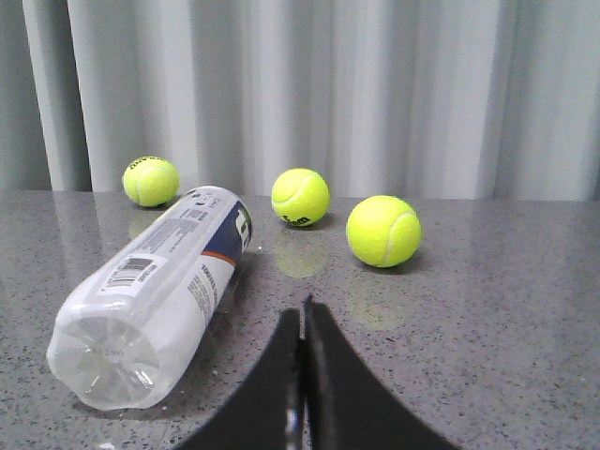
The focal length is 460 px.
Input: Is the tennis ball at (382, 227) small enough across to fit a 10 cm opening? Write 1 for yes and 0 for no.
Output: 1
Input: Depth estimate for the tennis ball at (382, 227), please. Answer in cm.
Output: The tennis ball at (382, 227) sits about 39.8 cm away.
